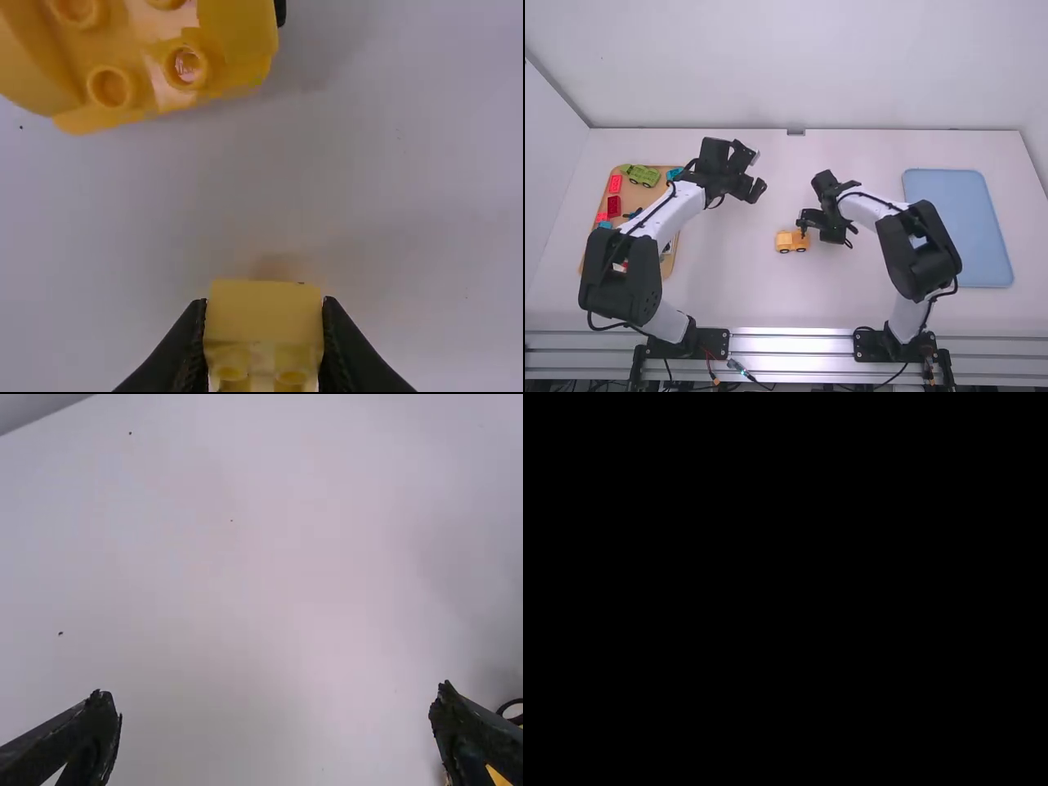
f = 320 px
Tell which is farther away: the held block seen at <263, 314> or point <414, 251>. point <414, 251>
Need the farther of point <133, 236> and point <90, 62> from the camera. point <133, 236>
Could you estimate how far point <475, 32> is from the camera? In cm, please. 8.1
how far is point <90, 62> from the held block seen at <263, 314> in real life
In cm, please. 6.9
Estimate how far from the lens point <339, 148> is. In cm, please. 9.3
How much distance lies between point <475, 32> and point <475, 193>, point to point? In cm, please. 4.7
